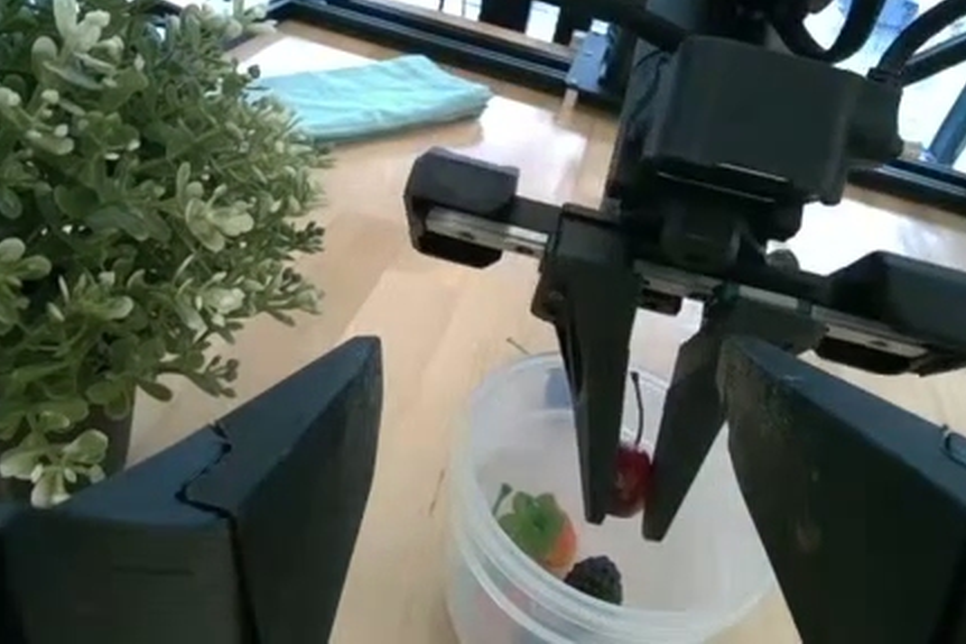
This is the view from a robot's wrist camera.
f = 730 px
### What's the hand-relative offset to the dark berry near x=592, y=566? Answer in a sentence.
Measured from the fingertips in the gripper frame, the dark berry near x=592, y=566 lies 29 mm to the right, 130 mm down and 98 mm forward.

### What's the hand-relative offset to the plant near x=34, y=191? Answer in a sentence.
Measured from the fingertips in the gripper frame, the plant near x=34, y=191 lies 111 mm to the left, 11 mm up and 62 mm forward.

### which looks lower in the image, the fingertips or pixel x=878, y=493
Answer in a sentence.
Pixel x=878, y=493 is lower in the image.

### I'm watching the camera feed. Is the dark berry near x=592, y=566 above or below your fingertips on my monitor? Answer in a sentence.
The dark berry near x=592, y=566 appears below the fingertips in the image.

